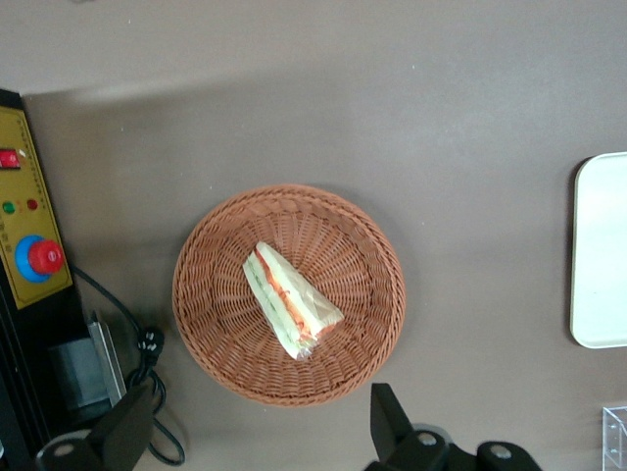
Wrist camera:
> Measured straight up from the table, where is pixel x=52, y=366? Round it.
~4 in
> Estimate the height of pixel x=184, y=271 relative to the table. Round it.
~2 in
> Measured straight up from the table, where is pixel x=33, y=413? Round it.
~5 in
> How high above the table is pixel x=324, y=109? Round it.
~0 in
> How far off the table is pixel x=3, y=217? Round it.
~4 in
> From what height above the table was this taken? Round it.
~20 in
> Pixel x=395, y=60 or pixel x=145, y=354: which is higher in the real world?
pixel x=145, y=354
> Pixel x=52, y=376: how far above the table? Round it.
~4 in
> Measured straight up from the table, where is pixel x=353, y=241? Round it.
~1 in
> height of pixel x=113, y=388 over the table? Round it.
~4 in
